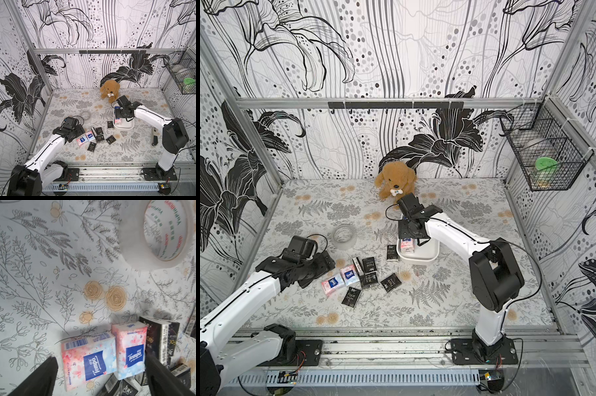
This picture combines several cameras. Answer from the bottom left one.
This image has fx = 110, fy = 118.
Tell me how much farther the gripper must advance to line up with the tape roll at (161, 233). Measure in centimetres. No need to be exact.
16 centimetres

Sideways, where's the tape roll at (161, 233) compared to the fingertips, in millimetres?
right by 109 millimetres

